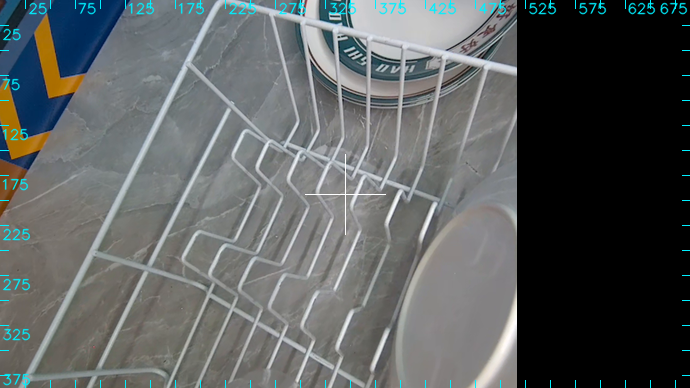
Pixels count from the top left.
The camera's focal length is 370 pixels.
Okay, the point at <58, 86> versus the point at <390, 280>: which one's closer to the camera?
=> The point at <390, 280> is nearer the lens.
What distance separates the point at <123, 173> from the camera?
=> The depth is 0.450 meters.
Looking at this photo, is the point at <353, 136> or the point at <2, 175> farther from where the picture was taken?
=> Probably the point at <2, 175>.
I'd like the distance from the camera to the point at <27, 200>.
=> Approximately 0.496 meters.
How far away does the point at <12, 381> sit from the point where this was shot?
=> Somewhere near 0.426 meters.
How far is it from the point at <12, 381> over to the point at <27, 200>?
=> Roughly 0.187 meters in a straight line.
